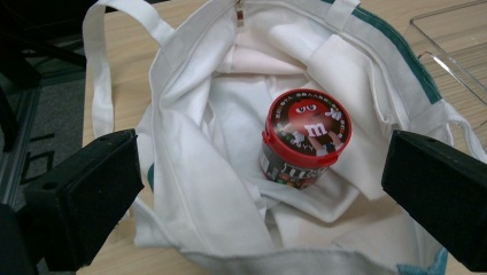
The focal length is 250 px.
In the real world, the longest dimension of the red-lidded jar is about 0.082 m.
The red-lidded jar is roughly 0.058 m across.
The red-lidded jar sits 0.182 m from the camera.
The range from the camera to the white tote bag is 0.174 m.
